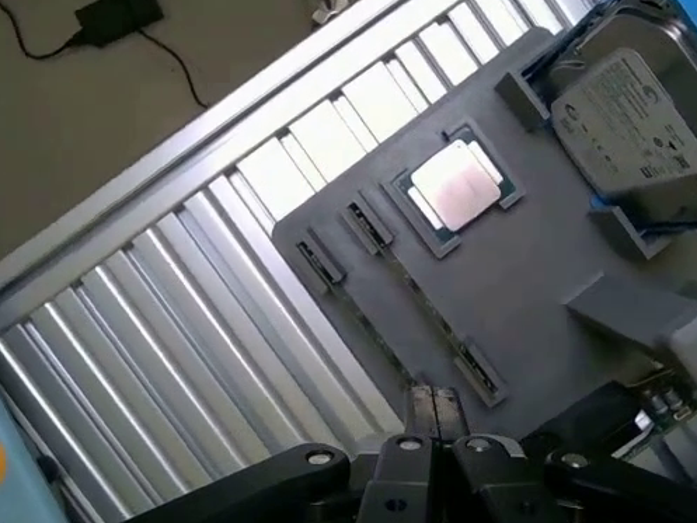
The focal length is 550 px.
Operator: ok so the ram at pixel (421, 302) and the hard drive at pixel (640, 128), which one is further away from the camera in this shot
Reply in plain English.
Robot: The ram is farther.
Operator: Range to the slatted tabletop at pixel (149, 325)? Reply in plain English.
Robot: Roughly 35.5 cm from the viewpoint.
Operator: How far away does the point at (222, 153) sit from the point where this was shot? Reply in plain English.
Robot: 34.4 cm, roughly.
Operator: Find the depth of the point at (163, 46). Reply in plain English.
Robot: About 121.6 cm from the camera.
Operator: What is the depth value of the point at (505, 213)? Reply in plain English.
Robot: About 32.1 cm from the camera.
Operator: Of the point at (560, 30) and the point at (262, 20), which one is farther from the camera? Reply in plain English.
Robot: The point at (262, 20) sits farther back.
